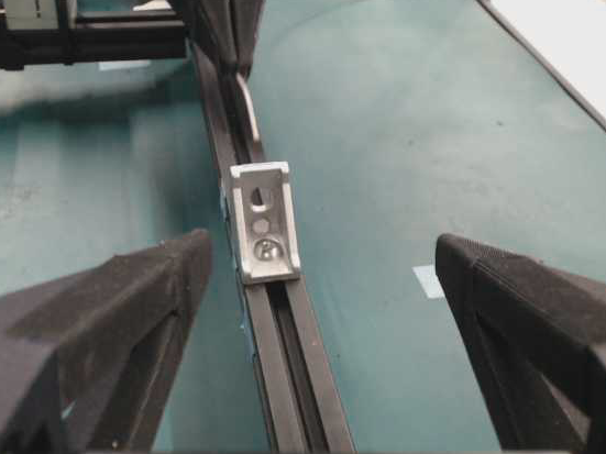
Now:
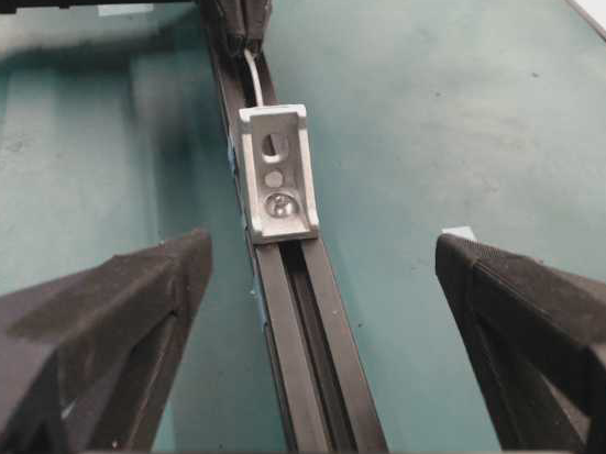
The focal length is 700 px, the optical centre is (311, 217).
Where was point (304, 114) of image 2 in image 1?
[287, 170]
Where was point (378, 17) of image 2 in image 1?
[357, 70]
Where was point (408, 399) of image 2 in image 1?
[381, 421]
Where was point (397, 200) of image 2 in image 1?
[373, 242]
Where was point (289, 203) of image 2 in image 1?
[275, 248]
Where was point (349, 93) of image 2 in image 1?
[330, 143]
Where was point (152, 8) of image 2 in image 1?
[149, 63]
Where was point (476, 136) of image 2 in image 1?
[445, 182]
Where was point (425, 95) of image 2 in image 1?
[399, 143]
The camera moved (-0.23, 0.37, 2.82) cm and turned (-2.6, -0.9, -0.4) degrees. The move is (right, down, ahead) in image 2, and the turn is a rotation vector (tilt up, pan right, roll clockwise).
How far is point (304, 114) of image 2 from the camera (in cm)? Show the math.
In image 1: (287, 170)
Lens distortion: small
Without the rotation = (287, 170) rotated by (2.6, 0.9, 0.4) degrees = (298, 138)
Parallax in y = 138 − 114 = 24 px
Pixels from centre = 138 − 217 = -79 px
Depth = (focal length × move down − pixels from centre × move ahead) ÷ parallax = (700 × 0.37 − (-79) × 2.82) ÷ 24 = (259 − (-222.78)) ÷ 24 = 481.78 ÷ 24 = 20.1 cm
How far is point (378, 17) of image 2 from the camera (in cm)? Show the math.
In image 1: (357, 70)
Lens distortion: small
Without the rotation = (357, 70) rotated by (2.6, 0.9, 0.4) degrees = (370, 37)
Parallax in y = 37 − 17 = 20 px
Pixels from centre = 37 − 217 = -180 px
Depth = (focal length × move down − pixels from centre × move ahead) ÷ parallax = (700 × 0.37 − (-180) × 2.82) ÷ 20 = (259 − (-507.6)) ÷ 20 = 766.6 ÷ 20 = 38.3 cm
